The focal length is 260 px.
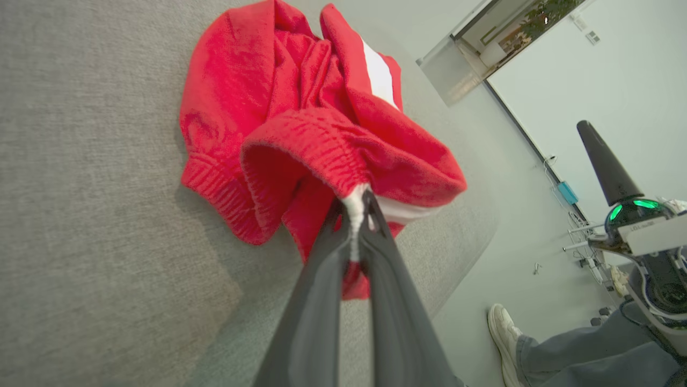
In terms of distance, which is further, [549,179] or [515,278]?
[549,179]

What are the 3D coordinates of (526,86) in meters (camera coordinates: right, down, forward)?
(2.271, -1.224, 3.216)

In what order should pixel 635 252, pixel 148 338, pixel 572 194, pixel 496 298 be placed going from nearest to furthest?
1. pixel 148 338
2. pixel 635 252
3. pixel 496 298
4. pixel 572 194

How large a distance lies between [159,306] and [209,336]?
2.5 centimetres

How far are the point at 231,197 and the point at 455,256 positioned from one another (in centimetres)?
26.2

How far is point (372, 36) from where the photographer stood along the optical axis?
1.600ft

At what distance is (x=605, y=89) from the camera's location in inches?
106.26

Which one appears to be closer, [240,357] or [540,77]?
[240,357]

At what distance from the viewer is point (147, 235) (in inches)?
4.49

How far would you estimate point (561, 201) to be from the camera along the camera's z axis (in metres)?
2.783

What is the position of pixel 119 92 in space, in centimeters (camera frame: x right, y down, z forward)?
(-11.7, -4.7, 13.1)

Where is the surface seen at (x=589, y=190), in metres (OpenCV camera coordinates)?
(2.777, 0.067, 2.884)

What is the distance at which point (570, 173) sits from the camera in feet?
9.836

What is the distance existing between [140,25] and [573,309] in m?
2.142

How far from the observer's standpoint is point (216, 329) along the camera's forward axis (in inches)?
4.65

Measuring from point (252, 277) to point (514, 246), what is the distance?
1644mm

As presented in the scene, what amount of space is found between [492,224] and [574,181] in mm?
3533

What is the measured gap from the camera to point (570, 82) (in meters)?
2.906

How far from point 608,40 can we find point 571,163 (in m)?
1.349

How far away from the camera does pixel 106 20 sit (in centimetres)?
14.5

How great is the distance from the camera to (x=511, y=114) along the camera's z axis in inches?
132.52

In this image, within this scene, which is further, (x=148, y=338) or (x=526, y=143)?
(x=526, y=143)

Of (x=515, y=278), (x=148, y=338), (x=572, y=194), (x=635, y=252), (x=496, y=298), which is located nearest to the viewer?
(x=148, y=338)
